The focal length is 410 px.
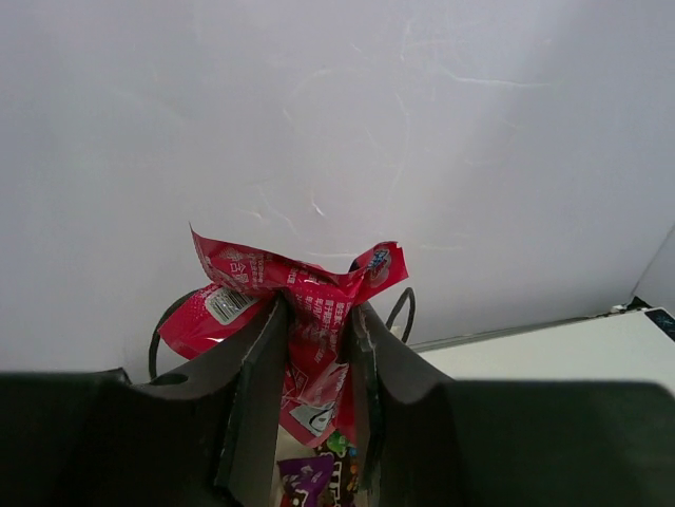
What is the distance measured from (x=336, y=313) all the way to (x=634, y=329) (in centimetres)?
61.1

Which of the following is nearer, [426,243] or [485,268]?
[426,243]

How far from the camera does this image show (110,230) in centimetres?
39.1

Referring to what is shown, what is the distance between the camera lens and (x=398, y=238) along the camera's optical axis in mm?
469

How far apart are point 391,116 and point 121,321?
363 millimetres

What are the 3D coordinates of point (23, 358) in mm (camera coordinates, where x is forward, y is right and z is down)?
(462, -355, 111)

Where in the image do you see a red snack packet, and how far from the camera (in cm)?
(264,278), 13.2 cm

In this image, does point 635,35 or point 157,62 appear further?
point 635,35

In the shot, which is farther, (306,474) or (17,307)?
(17,307)

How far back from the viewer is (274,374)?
0.108 meters

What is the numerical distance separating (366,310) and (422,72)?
0.299 m

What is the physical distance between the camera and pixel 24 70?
0.988ft

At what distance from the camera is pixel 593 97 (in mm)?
406

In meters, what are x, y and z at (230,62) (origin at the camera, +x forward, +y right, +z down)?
(0.326, -0.085, -0.156)

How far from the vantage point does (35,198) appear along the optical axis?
357mm

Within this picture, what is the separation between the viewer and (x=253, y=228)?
1.387 ft

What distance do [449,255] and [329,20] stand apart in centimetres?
29.2

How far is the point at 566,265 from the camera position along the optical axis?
55.8 cm
